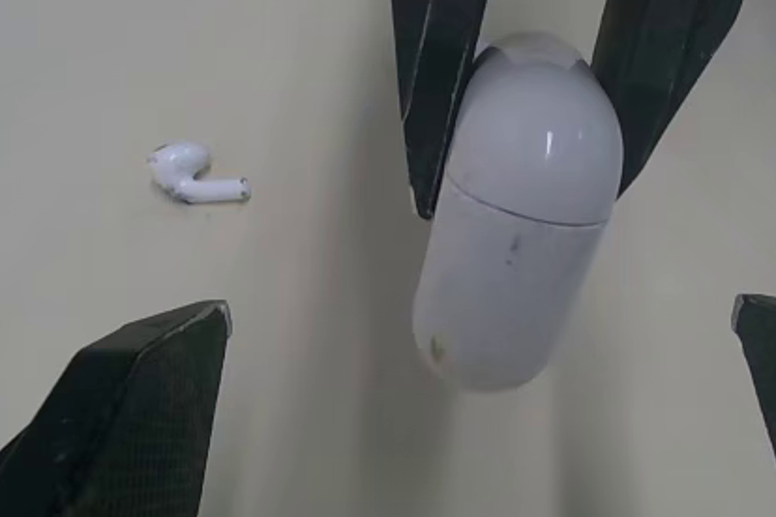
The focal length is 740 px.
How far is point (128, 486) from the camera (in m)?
0.068
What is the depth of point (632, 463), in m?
0.171
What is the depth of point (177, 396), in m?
0.081
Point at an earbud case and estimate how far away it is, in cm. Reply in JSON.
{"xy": [510, 238], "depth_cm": 8.3}
